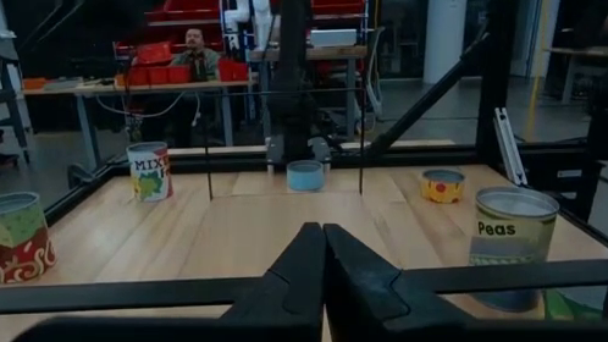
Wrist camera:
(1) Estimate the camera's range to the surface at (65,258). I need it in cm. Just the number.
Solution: 49.1
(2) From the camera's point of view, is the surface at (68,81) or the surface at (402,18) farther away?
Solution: surface at (402,18)
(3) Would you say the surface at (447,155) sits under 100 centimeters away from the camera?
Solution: Yes.
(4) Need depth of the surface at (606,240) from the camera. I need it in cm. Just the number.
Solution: 49.4
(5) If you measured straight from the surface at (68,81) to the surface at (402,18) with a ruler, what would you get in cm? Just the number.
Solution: 364.6
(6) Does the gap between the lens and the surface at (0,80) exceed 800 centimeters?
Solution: No.
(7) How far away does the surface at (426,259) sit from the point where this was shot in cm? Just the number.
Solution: 45.8
